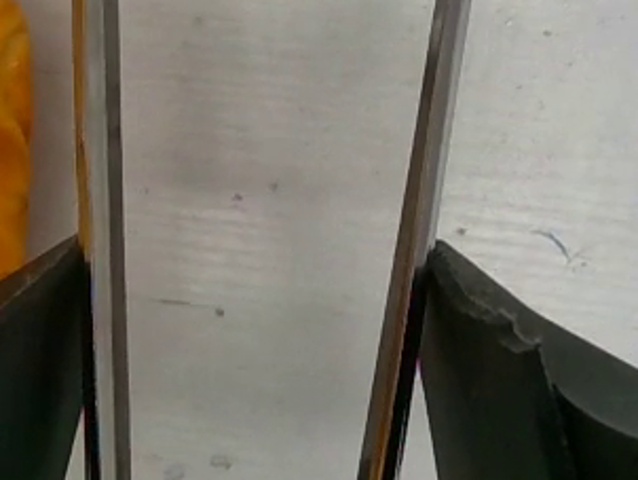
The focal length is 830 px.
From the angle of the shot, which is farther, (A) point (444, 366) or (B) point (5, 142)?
(B) point (5, 142)

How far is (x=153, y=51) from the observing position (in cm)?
22.0

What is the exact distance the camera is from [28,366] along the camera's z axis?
0.110 meters

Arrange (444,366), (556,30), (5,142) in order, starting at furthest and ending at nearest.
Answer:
(556,30) > (5,142) > (444,366)

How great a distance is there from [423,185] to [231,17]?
0.228ft

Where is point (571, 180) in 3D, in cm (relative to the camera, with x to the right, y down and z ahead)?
(6.9, -1.6, 22.9)

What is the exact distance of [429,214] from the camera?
0.231 metres

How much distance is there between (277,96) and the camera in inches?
8.81

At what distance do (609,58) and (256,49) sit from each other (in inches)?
3.71

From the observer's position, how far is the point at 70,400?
0.133m

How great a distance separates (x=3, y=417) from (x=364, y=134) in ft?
0.471

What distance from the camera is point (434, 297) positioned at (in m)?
0.133

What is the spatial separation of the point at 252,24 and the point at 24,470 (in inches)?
5.54

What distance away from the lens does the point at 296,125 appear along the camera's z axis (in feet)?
0.742

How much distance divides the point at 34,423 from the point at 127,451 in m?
0.150

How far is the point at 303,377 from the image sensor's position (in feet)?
0.816

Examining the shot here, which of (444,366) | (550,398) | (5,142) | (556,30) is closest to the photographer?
(550,398)

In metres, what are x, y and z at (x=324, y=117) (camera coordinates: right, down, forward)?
(0.001, -0.034, 0.225)

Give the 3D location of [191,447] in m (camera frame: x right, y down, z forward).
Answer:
(-0.039, 0.062, 0.256)

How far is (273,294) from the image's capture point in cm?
24.1

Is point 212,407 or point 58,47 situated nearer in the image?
point 58,47

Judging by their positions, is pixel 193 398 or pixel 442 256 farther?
pixel 193 398

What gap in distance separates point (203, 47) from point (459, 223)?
8.6 cm
